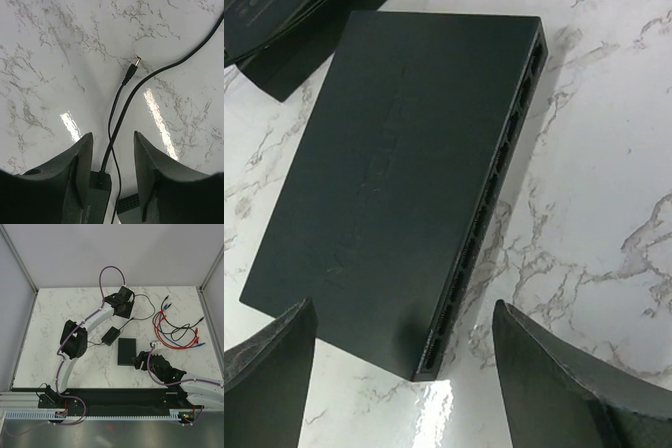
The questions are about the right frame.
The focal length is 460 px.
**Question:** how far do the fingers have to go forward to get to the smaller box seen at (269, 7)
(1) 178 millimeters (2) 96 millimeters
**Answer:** (1)

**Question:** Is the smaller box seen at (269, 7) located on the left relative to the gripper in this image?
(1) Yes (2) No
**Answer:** (1)

